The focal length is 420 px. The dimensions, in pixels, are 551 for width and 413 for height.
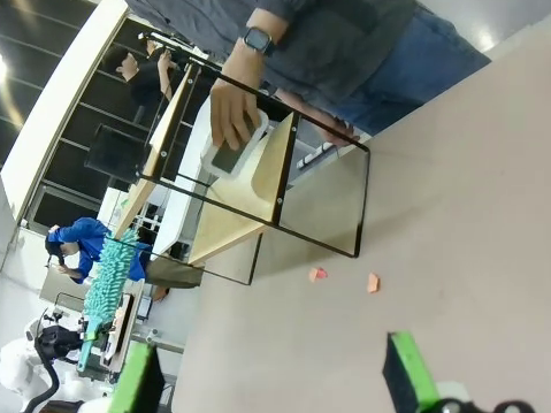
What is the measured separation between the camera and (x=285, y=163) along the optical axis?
2.057ft

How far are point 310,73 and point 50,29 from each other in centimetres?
559.1

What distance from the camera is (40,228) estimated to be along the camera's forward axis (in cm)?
456.6

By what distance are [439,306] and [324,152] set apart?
2174mm

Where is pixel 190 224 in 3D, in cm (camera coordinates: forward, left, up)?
(204.3, 42.7, -9.1)

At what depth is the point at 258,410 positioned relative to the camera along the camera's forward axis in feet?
2.376

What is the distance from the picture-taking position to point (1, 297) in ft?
14.592

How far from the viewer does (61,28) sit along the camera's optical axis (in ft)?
15.959

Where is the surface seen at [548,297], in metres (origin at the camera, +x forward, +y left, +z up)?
(0.336, -0.268, -0.084)

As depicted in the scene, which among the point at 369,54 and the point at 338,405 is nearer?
the point at 338,405

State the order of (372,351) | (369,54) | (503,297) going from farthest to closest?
(369,54)
(372,351)
(503,297)

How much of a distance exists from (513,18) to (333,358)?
5.913 ft

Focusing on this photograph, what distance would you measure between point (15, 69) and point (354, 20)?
545.0 centimetres

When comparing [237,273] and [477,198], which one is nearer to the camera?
[477,198]

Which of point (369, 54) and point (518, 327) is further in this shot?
point (369, 54)

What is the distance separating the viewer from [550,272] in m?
0.343

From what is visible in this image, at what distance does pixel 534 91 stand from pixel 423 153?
19.9 centimetres

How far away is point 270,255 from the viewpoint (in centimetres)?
93.4

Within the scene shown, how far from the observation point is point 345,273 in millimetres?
658

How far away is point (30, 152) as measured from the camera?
443.4 centimetres

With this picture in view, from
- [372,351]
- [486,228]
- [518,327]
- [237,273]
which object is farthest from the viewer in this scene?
[237,273]

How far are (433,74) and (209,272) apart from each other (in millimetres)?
821

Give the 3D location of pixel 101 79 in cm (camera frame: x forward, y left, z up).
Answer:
(497.1, 227.0, 170.7)
